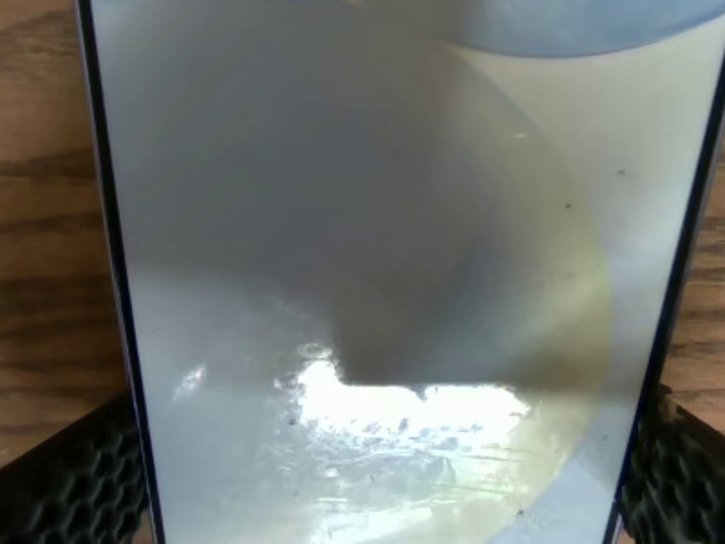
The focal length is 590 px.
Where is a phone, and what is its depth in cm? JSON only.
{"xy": [414, 76], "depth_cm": 6.5}
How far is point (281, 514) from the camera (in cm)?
9.4
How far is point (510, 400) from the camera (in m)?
0.083
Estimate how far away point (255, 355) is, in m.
0.081
